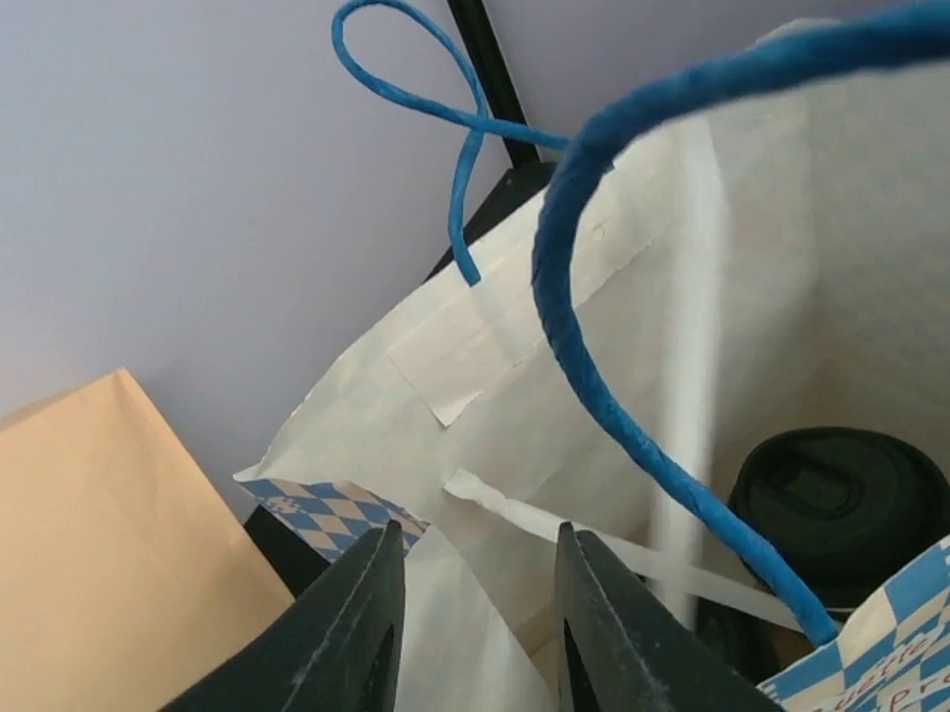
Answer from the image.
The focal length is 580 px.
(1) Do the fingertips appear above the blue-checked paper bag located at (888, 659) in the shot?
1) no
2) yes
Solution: 2
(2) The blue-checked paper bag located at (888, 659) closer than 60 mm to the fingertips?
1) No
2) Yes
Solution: 1
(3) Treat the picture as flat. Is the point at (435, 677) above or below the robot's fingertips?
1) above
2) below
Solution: 2
